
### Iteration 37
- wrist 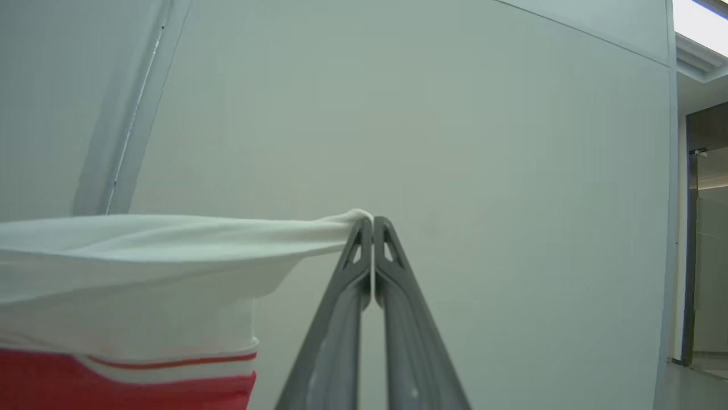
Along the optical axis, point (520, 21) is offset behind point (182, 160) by 4.7 in.
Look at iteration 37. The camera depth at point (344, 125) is 17.9 in.

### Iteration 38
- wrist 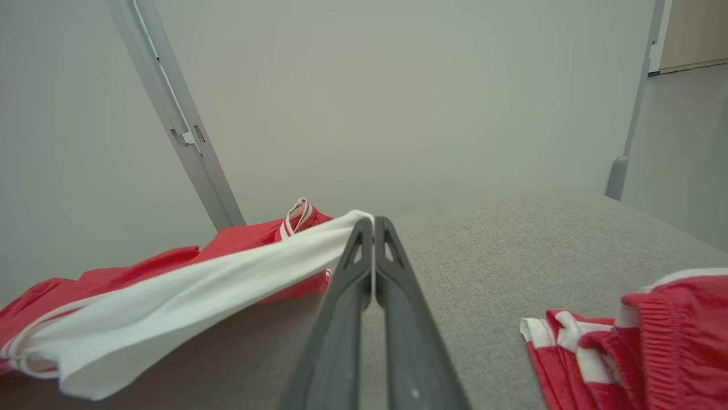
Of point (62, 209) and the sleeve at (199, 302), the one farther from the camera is point (62, 209).

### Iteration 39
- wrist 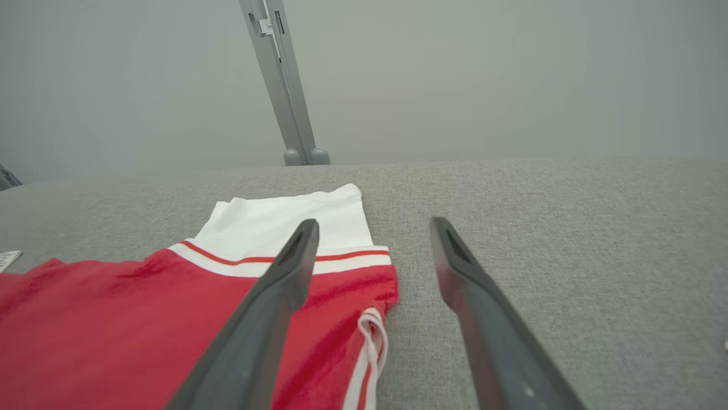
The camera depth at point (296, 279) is 3.2 in.
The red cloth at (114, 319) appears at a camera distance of 6.7 in.

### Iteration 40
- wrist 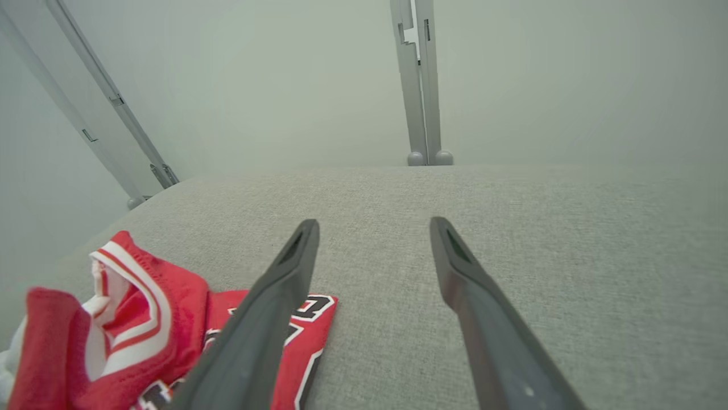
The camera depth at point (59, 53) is 31.5 in.
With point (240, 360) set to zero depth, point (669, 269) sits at 4.2 in.
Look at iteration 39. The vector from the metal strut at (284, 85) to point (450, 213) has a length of 18.6 in.
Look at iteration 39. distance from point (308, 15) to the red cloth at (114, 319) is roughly 19.8 in
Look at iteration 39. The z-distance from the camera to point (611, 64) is 17.9 in.
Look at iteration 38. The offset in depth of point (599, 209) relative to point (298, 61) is -8.1 in.
